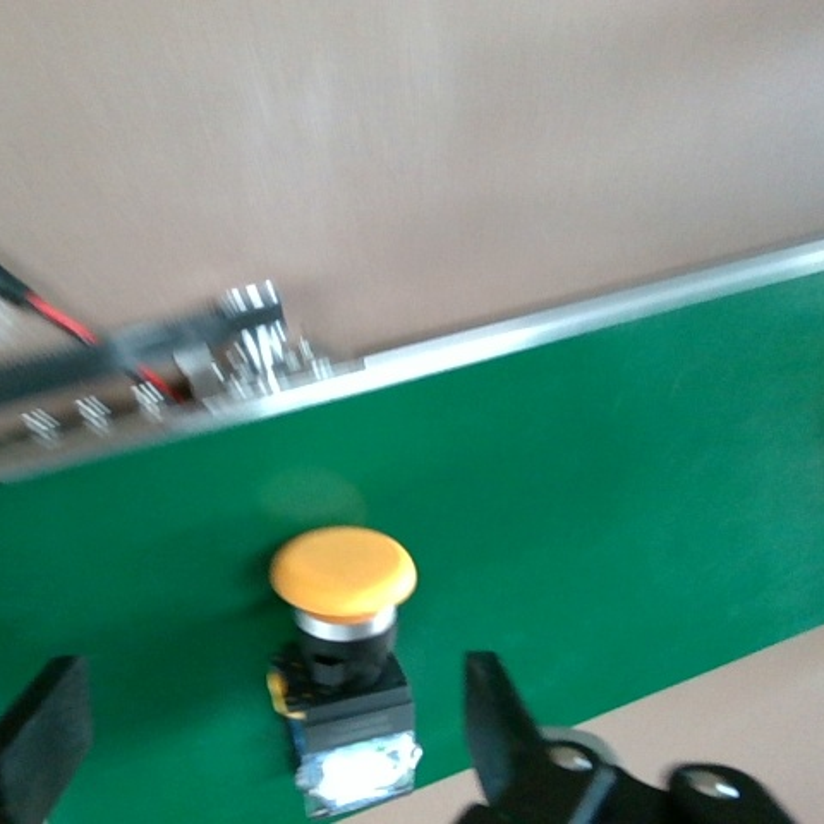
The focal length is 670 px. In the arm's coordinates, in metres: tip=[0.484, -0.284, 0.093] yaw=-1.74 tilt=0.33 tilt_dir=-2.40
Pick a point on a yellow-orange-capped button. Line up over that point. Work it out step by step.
Yellow-orange-capped button: pixel (340, 574)
Going straight down, the gripper lands at: (254, 596)
Gap right in the image ≈ 0.022 m
Gap up in the image ≈ 0.012 m
Image right, in the arm's axes = (cos(yaw), sin(yaw)) = (cos(-1.74), sin(-1.74)) = (-0.168, -0.986)
Image up, in the arm's axes = (-sin(yaw), cos(yaw)) = (0.986, -0.168)
Move = gap right · image right + gap up · image up = 0.022 · (-0.168, -0.986) + 0.012 · (0.986, -0.168) = (0.008, -0.024) m
Target = tip + move = (0.484, -0.284) + (0.008, -0.024) = (0.492, -0.308) m
Distance to move = √(0.008² + (-0.024)²) = 0.025 m
Lined up to begin with (within 0.02 m)? 0.025 ≥ 0.02, so no
